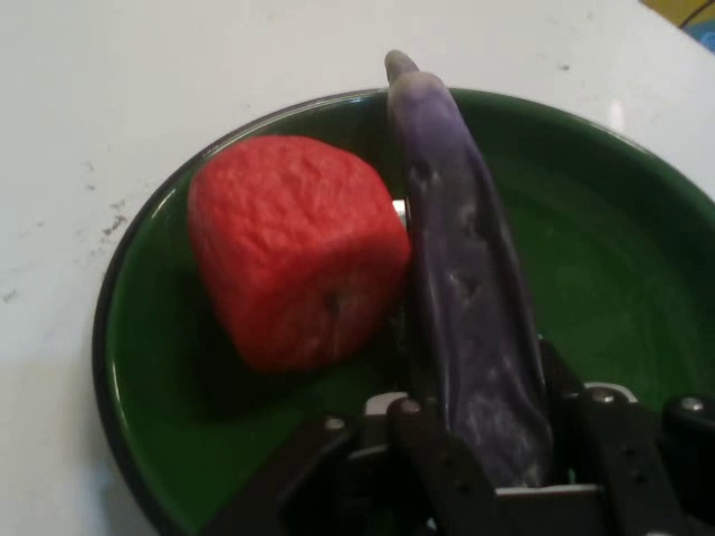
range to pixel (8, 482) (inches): 8
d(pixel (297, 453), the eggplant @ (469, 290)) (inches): 3
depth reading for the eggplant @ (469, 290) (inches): 7
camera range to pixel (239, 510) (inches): 4
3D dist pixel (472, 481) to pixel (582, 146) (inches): 8
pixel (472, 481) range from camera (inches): 4
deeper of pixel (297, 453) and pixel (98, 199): pixel (98, 199)
